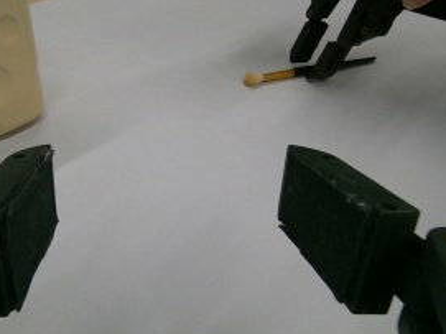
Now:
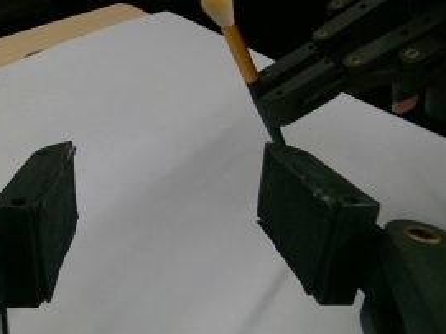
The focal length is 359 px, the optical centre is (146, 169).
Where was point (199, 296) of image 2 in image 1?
[275, 143]
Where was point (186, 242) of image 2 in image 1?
[260, 107]
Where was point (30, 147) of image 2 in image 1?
[109, 41]
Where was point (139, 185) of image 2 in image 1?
[211, 68]
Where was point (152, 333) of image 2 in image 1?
[232, 162]
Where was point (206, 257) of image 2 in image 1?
[280, 118]
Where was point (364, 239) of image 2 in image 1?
on the gripper
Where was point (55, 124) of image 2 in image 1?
[130, 27]
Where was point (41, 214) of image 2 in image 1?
on the gripper
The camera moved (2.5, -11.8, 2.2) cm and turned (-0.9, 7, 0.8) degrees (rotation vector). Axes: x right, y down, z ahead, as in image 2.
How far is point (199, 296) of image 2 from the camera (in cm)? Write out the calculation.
In image 1: (275, 143)
Lens distortion: small
Corrected for the turn = (275, 143) rotated by (0.9, -7, -0.8) degrees = (227, 137)
Shift in y = 137 - 296 = -159 px
Pixels from centre = 137 - 169 = -32 px
Depth = (focal length × move down - pixels from centre × move ahead) / shift = (359 × (-11.8) - (-32) × 2.2) / (-159) = (-4236.2 - (-70.4)) / (-159) = -4165.8 / (-159) = 26.2 cm
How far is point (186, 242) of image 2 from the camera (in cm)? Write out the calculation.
In image 1: (260, 107)
Lens distortion: small
Corrected for the turn = (260, 107) rotated by (0.9, -7, -0.8) degrees = (213, 102)
Shift in y = 102 - 242 = -140 px
Pixels from centre = 102 - 169 = -67 px
Depth = (focal length × move down - pixels from centre × move ahead) / shift = (359 × (-11.8) - (-67) × 2.2) / (-140) = (-4236.2 - (-147.4)) / (-140) = -4088.8 / (-140) = 29.2 cm
